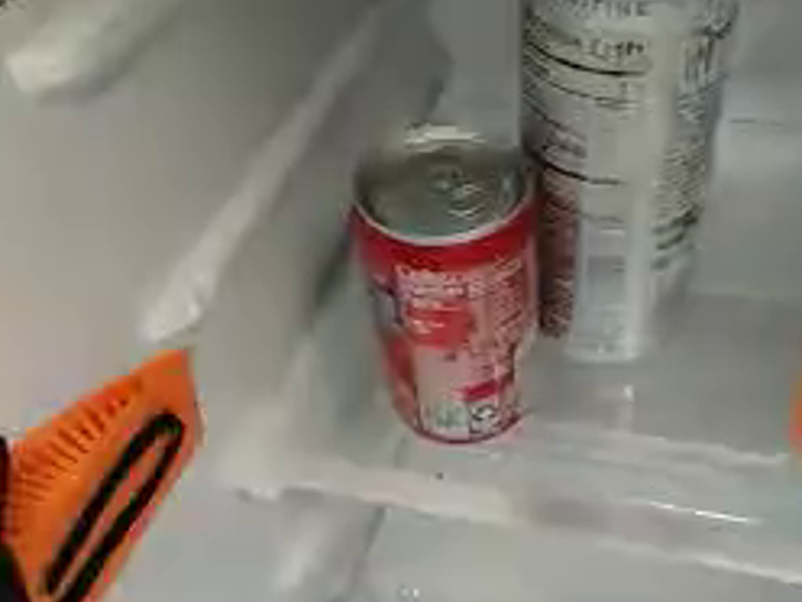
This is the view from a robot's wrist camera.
Would a rightward swipe starting at the tall silver can at pixel (625, 153), as seen by the camera, head toward the short red can at pixel (451, 309)? Answer: No
In the camera image, which way does the gripper travel when it goes straight from the tall silver can at pixel (625, 153) over to the short red can at pixel (451, 309): left or right? Answer: Left
